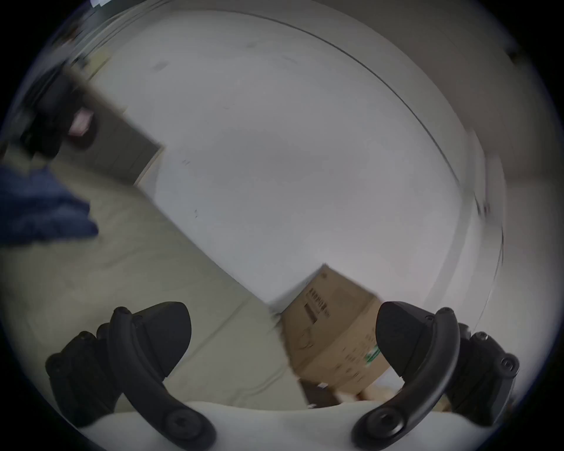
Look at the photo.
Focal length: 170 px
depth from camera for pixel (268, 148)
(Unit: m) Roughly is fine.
1.14
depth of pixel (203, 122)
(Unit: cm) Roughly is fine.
106
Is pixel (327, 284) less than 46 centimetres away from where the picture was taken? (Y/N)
N
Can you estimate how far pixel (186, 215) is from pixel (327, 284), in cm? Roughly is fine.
104
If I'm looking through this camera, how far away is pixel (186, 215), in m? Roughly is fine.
1.05
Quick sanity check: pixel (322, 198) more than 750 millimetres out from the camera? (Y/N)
Y
